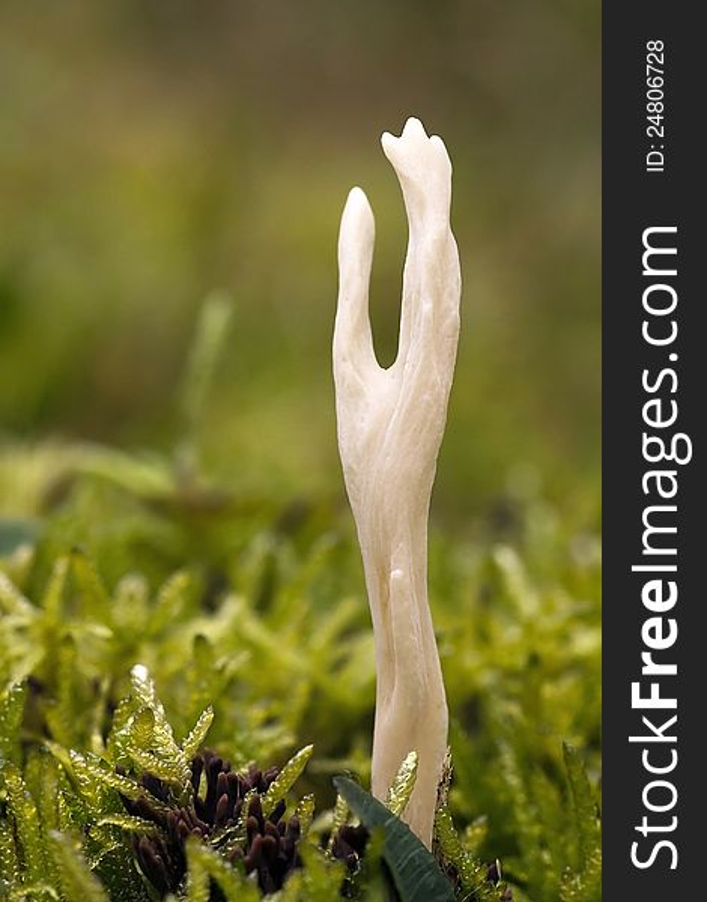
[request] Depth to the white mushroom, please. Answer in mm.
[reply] 125 mm
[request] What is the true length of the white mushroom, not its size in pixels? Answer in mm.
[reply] 53 mm
